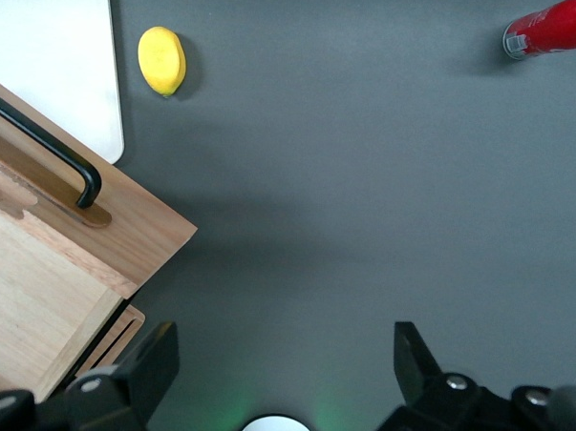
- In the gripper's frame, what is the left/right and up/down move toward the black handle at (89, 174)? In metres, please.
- 0.157 m left; 0.059 m up
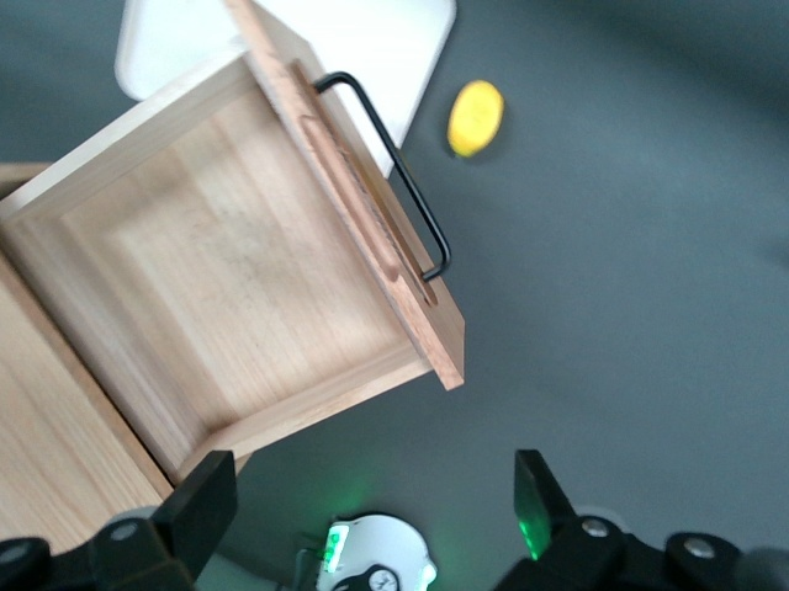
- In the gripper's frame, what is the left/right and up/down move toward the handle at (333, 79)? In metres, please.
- 0.041 m left; 0.187 m up
